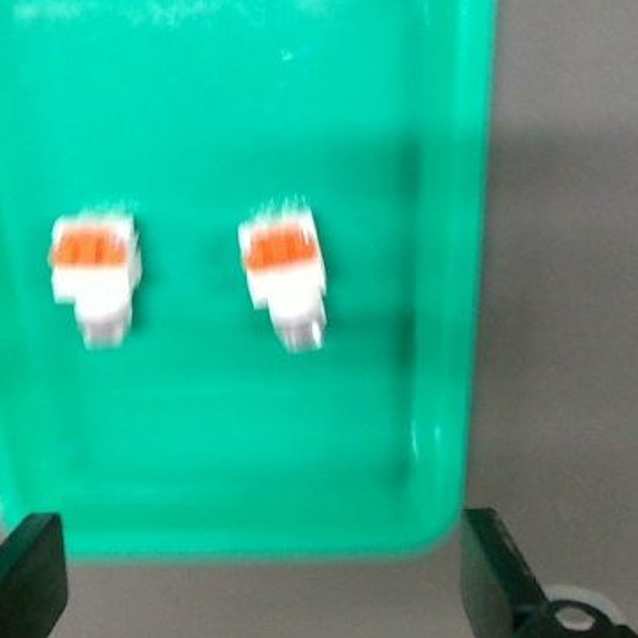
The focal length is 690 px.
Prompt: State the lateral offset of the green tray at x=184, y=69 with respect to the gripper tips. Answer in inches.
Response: 1.9 inches to the left

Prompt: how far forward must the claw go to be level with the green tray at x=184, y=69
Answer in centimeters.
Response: 17.0 centimeters

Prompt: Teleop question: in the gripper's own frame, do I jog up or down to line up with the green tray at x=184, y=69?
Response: up

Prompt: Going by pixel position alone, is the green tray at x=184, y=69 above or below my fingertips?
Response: above

